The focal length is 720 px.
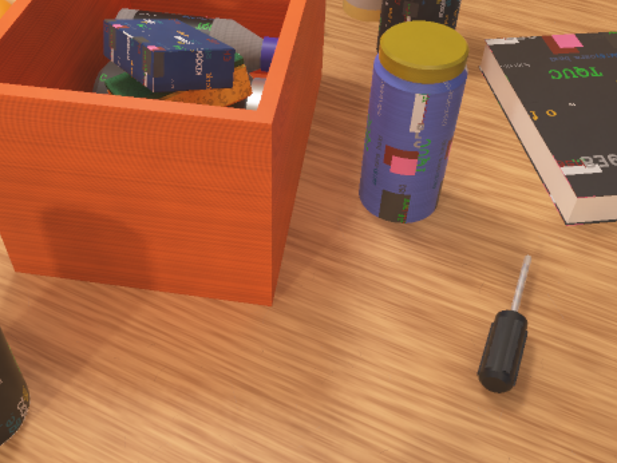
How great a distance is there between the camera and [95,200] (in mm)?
476

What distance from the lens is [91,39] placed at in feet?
2.000

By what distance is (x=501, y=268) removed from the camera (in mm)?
567

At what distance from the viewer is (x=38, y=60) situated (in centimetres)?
51.7

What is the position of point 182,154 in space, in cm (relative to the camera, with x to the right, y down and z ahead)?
(-7.7, -4.7, 43.6)

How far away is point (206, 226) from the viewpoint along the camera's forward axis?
1.574ft

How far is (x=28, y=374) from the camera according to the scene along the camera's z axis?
1.593ft

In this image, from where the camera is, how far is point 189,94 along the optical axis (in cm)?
51.6

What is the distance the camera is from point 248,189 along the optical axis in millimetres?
449

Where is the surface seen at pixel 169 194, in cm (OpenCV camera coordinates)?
(-9.0, -2.4, 46.2)

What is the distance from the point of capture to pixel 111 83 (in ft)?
1.756

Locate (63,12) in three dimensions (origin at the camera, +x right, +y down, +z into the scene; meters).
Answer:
(-0.189, -0.169, 0.549)
